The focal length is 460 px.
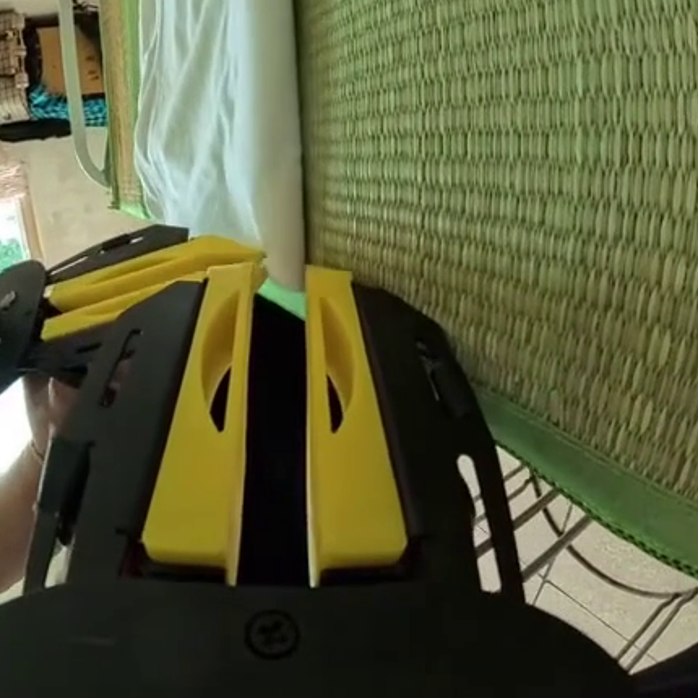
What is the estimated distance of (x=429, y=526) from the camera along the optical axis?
0.069m

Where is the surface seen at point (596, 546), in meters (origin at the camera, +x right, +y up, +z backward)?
(0.517, -0.414, -0.853)

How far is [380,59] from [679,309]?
126 millimetres

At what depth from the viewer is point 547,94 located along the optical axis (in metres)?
0.097

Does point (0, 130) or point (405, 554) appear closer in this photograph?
point (405, 554)

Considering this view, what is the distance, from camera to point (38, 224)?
2537 millimetres

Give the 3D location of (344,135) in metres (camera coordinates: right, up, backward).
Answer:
(0.000, 0.087, -0.176)

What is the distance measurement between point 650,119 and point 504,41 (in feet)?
0.152

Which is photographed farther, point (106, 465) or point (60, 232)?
point (60, 232)

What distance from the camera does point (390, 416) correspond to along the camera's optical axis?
0.277ft

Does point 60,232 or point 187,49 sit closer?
point 187,49

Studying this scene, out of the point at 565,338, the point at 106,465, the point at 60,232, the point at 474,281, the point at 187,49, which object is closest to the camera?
the point at 106,465

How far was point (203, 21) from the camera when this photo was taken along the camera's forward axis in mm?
262

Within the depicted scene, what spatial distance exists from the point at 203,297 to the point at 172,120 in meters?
0.298

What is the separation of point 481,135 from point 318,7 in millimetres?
114

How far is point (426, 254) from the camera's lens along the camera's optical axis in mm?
151

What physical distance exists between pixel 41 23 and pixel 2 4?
0.310 m

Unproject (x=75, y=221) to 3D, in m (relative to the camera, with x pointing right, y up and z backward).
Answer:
(-1.852, 0.832, -2.664)

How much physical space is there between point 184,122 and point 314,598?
0.358 meters

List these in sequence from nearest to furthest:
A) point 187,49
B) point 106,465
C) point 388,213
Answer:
point 106,465
point 388,213
point 187,49

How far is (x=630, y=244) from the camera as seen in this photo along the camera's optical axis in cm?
9.2

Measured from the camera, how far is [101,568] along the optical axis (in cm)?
5.6

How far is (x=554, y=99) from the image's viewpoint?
96 millimetres
